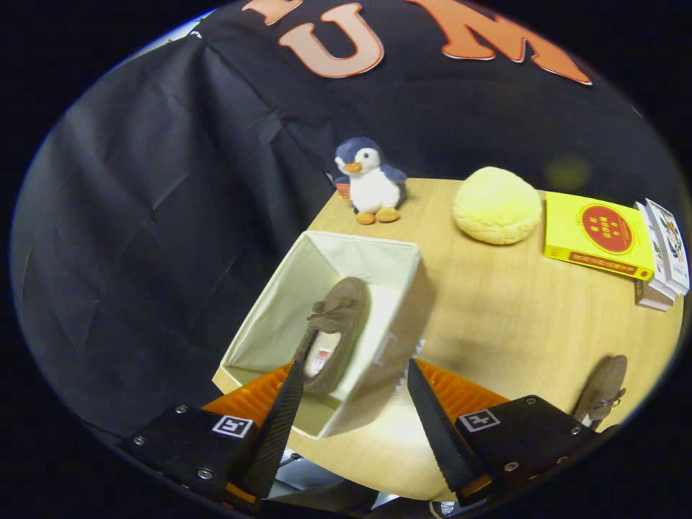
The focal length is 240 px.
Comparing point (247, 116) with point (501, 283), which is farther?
point (247, 116)

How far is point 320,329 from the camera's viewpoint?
0.403m

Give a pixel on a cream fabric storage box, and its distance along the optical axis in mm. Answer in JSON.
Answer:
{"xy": [274, 310], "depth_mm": 344}

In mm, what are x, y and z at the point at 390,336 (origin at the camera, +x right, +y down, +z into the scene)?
(46, 92, 232)

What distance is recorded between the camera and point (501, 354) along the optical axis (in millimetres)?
276

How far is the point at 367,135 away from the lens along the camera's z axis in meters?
0.692

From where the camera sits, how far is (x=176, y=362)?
2.098 ft

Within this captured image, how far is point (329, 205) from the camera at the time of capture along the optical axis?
0.724 m

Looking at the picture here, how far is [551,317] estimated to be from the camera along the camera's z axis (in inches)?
10.30

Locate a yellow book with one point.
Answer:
(598,236)

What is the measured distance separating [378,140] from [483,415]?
816mm

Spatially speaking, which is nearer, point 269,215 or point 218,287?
point 218,287

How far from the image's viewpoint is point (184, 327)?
0.685 metres

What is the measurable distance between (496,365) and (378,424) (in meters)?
0.211

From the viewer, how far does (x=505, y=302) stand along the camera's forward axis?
0.322 m

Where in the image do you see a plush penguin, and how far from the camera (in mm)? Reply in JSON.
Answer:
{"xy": [370, 180], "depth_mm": 493}

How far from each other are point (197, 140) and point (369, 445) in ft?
3.463

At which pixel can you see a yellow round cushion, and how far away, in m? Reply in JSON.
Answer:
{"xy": [497, 205], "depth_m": 0.322}

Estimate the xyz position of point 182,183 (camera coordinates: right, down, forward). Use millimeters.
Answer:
(-553, -301, 623)

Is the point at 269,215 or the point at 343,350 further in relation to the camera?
the point at 269,215

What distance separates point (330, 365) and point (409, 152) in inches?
27.45
